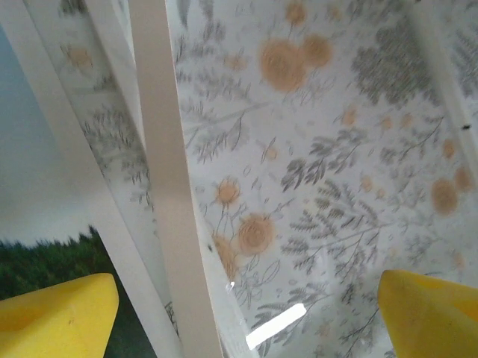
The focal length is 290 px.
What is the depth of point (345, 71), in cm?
27.2
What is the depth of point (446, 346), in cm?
6.4
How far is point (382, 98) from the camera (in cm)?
28.7
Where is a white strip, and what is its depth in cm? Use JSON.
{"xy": [291, 315], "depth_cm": 22.2}
